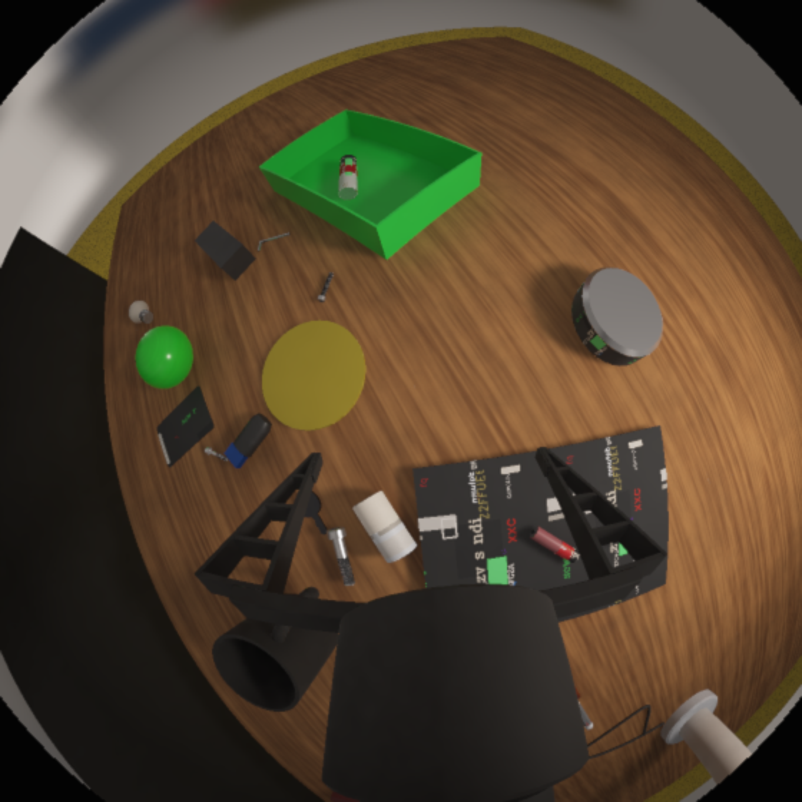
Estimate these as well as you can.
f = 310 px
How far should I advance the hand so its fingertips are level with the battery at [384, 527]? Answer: Roughly 2.9 centimeters.
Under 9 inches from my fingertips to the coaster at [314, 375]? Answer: Yes.
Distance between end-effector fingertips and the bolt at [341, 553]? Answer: Roughly 13.8 centimeters.
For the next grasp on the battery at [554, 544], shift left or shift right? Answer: Right.
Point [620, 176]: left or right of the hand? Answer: Right.
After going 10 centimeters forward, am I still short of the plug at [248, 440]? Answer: No.
